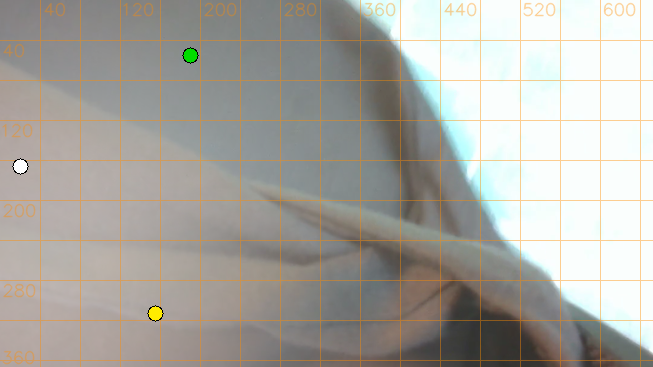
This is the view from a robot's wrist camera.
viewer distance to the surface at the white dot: 14.7cm
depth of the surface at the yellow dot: 15.2cm
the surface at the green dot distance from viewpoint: 16.9cm
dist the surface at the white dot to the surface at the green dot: 5.8cm
